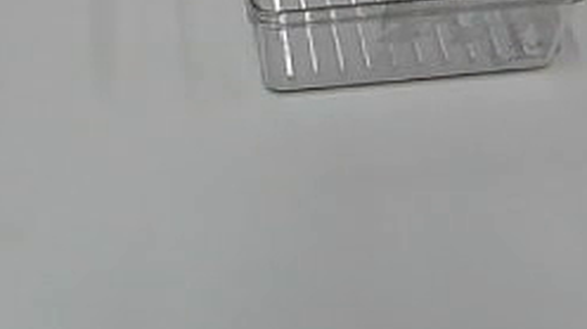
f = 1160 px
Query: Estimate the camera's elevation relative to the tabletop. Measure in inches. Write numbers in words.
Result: fourteen inches
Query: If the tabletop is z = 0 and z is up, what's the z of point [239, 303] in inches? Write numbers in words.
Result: zero inches
